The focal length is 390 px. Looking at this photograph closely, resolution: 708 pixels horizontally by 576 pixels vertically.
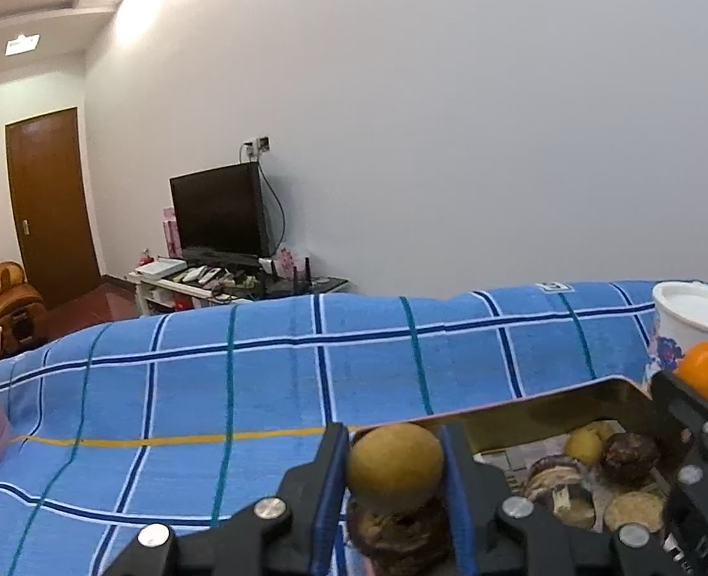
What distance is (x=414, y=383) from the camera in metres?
0.303

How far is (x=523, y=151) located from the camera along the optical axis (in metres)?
1.086

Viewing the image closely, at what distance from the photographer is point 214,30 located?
1.734m

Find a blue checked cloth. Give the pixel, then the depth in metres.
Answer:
[214, 410], 0.289 metres

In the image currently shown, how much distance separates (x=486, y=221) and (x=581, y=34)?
718mm

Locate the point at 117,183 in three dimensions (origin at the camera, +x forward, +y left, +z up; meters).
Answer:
(2.956, 2.130, 0.994)

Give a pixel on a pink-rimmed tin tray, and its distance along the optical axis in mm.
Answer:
(533, 405), 221 mm

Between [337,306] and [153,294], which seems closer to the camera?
[337,306]

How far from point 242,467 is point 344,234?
4.620 feet

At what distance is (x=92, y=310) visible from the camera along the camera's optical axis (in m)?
3.090

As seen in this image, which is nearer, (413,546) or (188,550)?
(188,550)

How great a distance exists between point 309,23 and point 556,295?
161.3 centimetres

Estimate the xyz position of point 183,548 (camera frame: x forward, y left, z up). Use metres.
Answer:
(0.065, 0.039, -0.055)

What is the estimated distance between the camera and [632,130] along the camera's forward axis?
848 millimetres

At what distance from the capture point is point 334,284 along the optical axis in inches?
65.09

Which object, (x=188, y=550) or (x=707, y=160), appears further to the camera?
(x=707, y=160)

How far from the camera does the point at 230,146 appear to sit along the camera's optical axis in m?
1.892

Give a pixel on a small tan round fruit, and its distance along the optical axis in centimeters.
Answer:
[396,465], 9.6 centimeters

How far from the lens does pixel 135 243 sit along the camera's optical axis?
297.4 cm

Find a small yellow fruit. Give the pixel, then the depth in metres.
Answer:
[583, 445], 0.200 metres

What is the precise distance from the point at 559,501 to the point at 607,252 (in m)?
1.109
